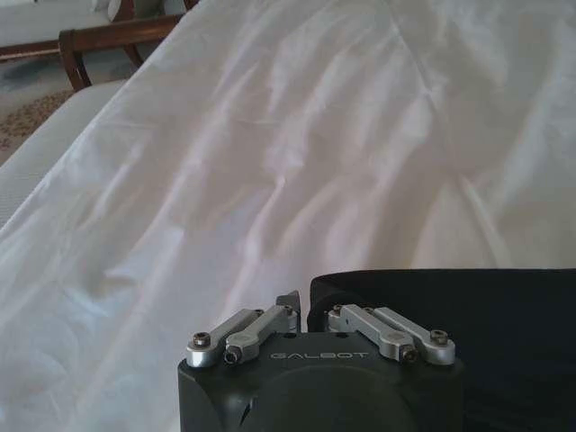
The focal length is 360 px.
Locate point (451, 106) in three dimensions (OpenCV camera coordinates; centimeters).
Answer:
(19.3, -13.6, 42.1)

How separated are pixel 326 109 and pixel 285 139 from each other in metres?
0.077

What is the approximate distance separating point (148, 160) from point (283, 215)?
7.78 inches

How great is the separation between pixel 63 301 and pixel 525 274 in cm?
33.8

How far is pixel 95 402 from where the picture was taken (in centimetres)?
23.4

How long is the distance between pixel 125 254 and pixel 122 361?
99 millimetres

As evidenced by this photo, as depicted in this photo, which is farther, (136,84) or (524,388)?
(136,84)

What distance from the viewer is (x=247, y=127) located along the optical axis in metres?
0.464

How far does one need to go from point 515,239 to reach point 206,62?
0.580 m

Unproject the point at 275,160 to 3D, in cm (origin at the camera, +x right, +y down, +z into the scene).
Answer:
(-1.6, -6.8, 40.3)

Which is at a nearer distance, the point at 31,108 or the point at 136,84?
the point at 136,84

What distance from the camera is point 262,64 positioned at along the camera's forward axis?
60.6cm

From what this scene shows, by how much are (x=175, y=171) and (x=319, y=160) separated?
0.165m

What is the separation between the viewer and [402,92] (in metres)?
0.456

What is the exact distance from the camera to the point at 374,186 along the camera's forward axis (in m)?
0.342

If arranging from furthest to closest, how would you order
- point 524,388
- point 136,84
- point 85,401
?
1. point 136,84
2. point 85,401
3. point 524,388

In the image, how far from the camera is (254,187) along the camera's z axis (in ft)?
1.220

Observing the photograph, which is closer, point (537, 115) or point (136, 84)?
point (537, 115)

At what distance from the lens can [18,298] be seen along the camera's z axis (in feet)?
0.918

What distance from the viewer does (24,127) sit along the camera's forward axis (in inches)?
81.85

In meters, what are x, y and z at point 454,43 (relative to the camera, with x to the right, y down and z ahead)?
(0.259, -0.280, 0.556)

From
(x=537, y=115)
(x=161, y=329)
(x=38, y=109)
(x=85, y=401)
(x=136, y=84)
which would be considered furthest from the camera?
(x=38, y=109)

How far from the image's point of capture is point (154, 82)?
587 millimetres
